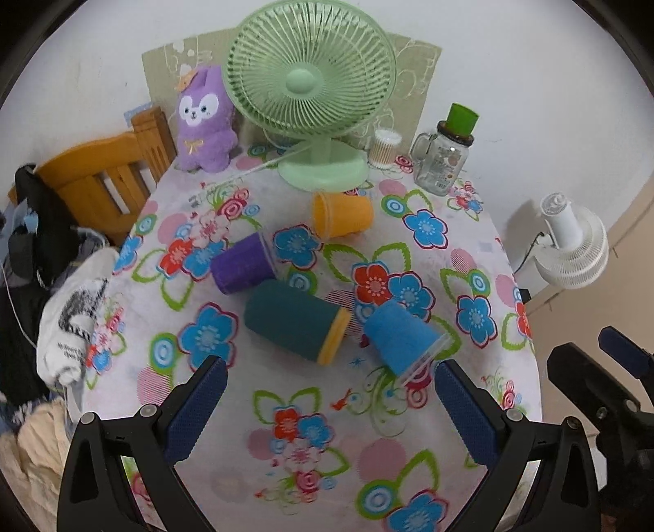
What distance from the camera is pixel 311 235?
14.77 inches

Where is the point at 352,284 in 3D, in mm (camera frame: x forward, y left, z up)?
(339, -31, 1)

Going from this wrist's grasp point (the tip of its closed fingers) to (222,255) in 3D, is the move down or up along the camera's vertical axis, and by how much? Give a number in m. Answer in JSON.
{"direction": "up", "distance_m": 0.071}

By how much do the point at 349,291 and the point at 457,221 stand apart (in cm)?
27.1

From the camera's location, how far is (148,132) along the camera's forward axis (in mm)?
368

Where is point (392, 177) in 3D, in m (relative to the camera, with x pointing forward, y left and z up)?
(0.468, -0.128, 0.218)

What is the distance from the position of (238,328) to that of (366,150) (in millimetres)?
454

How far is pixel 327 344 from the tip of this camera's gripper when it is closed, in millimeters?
115

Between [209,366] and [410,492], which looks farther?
[410,492]

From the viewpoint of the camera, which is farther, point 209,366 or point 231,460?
point 231,460

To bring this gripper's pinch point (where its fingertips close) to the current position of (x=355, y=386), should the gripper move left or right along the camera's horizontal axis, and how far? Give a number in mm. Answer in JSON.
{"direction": "right", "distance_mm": 31}

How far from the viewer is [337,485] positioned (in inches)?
8.51

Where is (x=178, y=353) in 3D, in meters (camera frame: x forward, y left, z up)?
(0.271, 0.193, -0.087)

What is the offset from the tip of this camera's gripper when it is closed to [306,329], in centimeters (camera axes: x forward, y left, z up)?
(11.9, 2.2, -0.9)

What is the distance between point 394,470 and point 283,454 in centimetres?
13.0

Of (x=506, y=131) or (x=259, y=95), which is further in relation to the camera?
(x=506, y=131)

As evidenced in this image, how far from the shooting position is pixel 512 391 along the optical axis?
27.6 cm

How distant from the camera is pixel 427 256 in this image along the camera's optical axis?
37.6cm

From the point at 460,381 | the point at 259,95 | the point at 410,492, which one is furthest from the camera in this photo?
the point at 259,95

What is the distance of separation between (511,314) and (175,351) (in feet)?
1.670

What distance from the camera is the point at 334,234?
346mm

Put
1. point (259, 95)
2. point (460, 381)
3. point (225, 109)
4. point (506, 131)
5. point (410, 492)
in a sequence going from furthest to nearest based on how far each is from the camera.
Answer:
1. point (506, 131)
2. point (225, 109)
3. point (259, 95)
4. point (410, 492)
5. point (460, 381)

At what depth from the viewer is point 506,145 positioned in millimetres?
454

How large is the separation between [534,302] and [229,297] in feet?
4.997

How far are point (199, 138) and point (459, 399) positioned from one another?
1.711 feet

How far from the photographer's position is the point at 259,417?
0.249 meters

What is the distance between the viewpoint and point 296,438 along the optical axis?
241 mm
